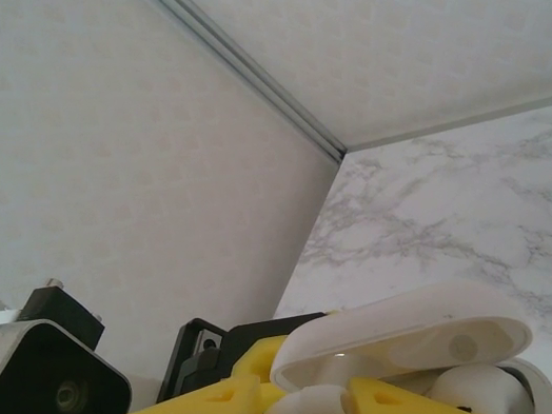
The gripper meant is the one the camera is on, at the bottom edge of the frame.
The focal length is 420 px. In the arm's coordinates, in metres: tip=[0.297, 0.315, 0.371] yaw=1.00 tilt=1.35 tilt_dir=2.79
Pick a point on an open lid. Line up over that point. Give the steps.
Open lid: pixel (408, 334)
Where the gripper would land: (304, 394)
Error right in the image ≈ 0.025 m
Error up in the image ≈ 0.007 m
Image right, in the arm's axes = (cos(yaw), sin(yaw)) = (cos(1.00), sin(1.00)) = (0.540, 0.841)
Image up, in the arm's axes = (-sin(yaw), cos(yaw)) = (-0.841, 0.540)
Move = error right · image right + error up · image up = 0.025 · (0.540, 0.841) + 0.007 · (-0.841, 0.540) = (0.008, 0.025) m
New position = tip + move = (0.297, 0.315) + (0.008, 0.025) = (0.305, 0.340) m
Length of the move = √(0.008² + 0.025²) = 0.026 m
Lined up before the move (within 0.02 m)? 0.026 ≥ 0.02, so no
